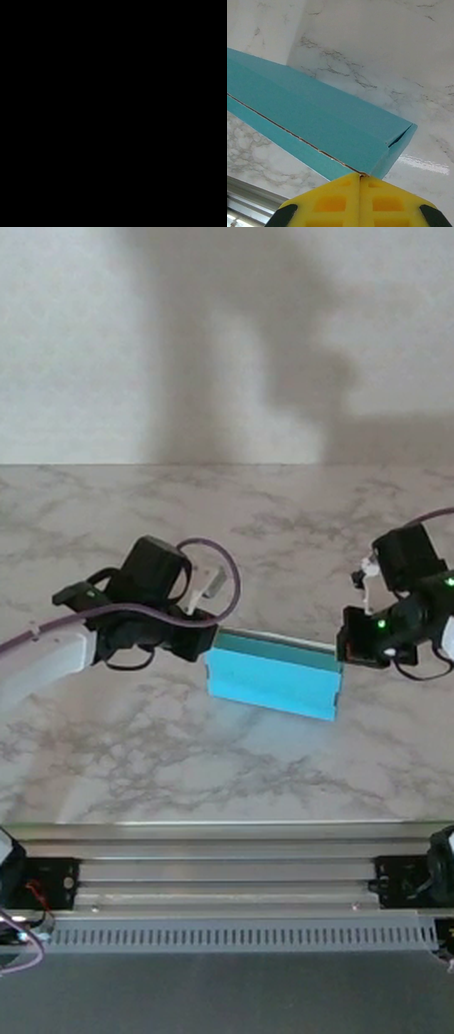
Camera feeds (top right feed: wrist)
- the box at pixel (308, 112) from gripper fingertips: 5.5 centimeters.
